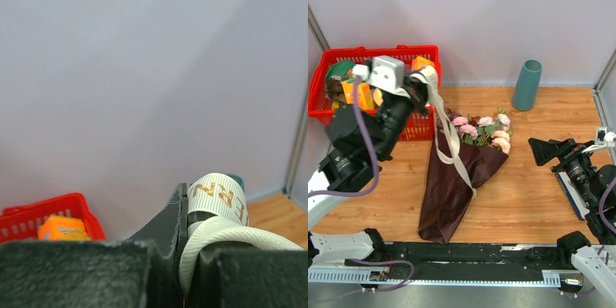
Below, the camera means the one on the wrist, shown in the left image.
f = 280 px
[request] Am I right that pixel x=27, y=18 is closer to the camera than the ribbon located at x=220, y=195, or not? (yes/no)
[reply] No.
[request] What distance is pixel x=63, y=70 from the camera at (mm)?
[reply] 587 mm.
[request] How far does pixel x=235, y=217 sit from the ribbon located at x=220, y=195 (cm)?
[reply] 1.1 cm.
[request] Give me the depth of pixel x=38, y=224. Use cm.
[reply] 63.5 cm.
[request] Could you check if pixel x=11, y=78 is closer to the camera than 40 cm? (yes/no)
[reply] No.
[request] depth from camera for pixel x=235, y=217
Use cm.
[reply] 10.3 cm.
